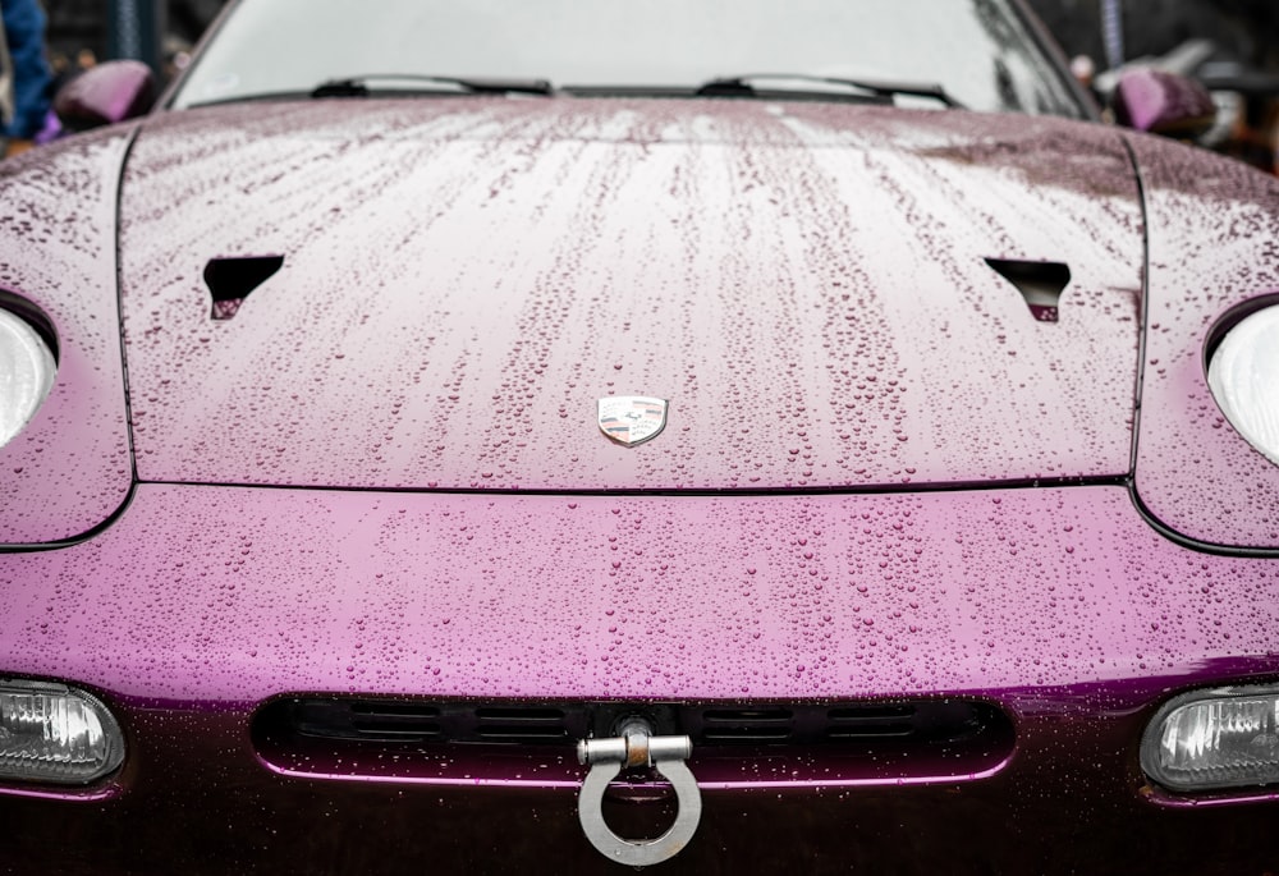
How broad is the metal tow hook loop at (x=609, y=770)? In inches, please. 3.6 in.
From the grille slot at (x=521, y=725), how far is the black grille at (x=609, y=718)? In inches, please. 2.8 in.
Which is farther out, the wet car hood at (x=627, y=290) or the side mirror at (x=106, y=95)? The side mirror.
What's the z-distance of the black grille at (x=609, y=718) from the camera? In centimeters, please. 147.2 cm.
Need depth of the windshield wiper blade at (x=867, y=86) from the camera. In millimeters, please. 2419 mm.
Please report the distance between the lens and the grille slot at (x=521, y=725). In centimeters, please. 148.1 cm.
